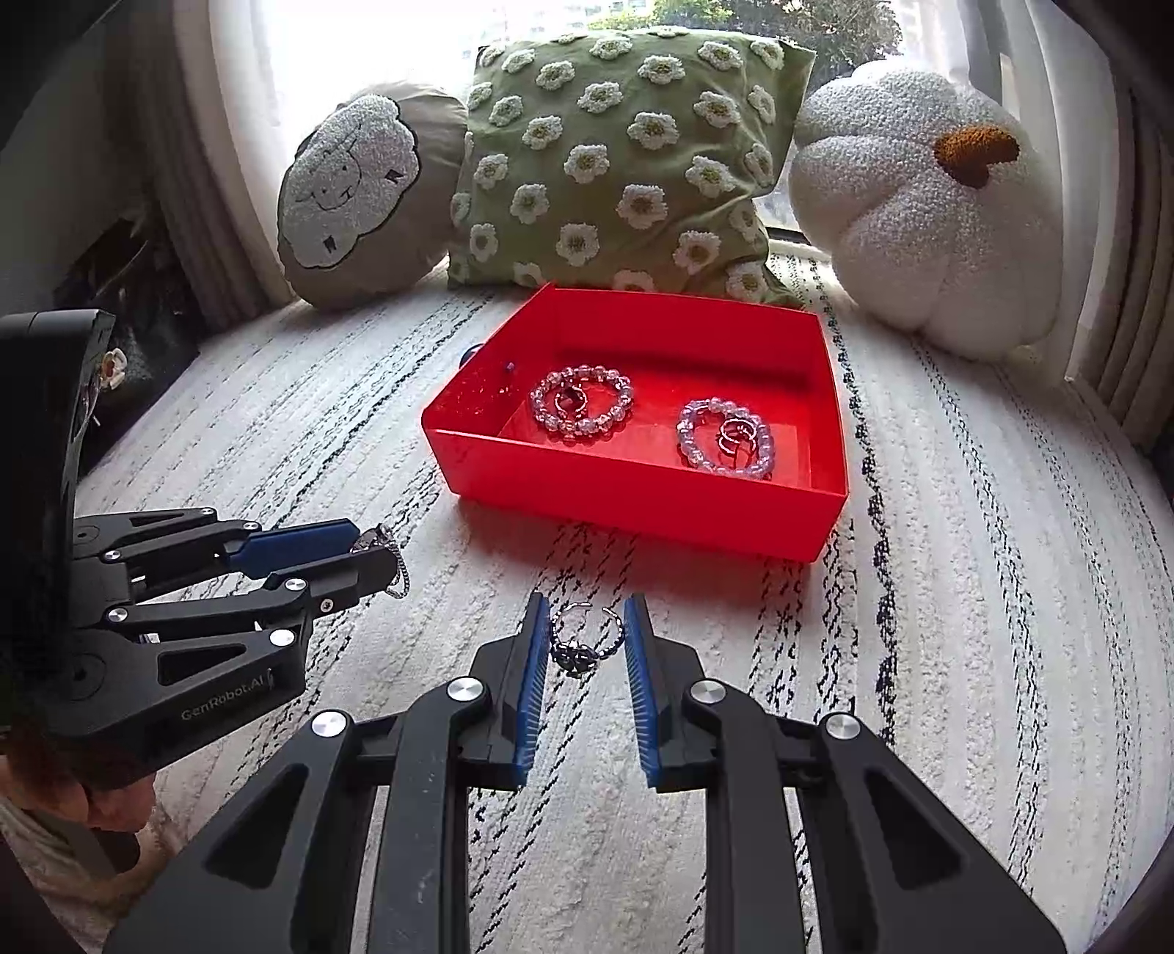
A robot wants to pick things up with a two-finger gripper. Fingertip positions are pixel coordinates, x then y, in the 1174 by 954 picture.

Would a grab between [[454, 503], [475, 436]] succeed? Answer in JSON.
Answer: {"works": false, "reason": "finger_hits_object"}

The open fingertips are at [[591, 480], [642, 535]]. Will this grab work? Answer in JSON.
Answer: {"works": false, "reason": "slips"}

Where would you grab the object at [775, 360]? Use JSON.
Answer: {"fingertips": [[791, 385], [842, 397]]}

